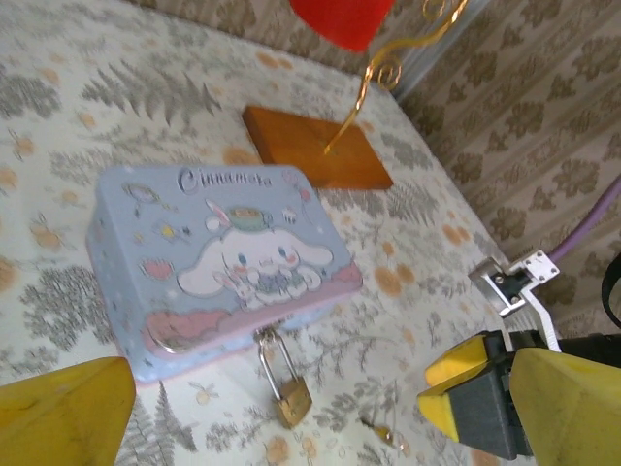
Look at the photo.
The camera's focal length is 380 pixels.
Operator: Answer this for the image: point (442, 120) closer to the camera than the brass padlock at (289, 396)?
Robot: Nope.
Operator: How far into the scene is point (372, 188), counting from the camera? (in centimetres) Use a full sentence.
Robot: The camera is separated from point (372, 188) by 55 cm.
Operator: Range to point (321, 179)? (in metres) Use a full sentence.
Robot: Relative to the camera, point (321, 179) sits at a depth of 0.47 m.
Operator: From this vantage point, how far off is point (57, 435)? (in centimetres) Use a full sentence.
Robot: Along the camera's viewing axis, point (57, 435) is 7 cm out.
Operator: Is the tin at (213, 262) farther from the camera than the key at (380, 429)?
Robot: Nope.
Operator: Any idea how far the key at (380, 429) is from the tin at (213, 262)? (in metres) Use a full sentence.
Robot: The distance of the key at (380, 429) from the tin at (213, 262) is about 0.21 m.
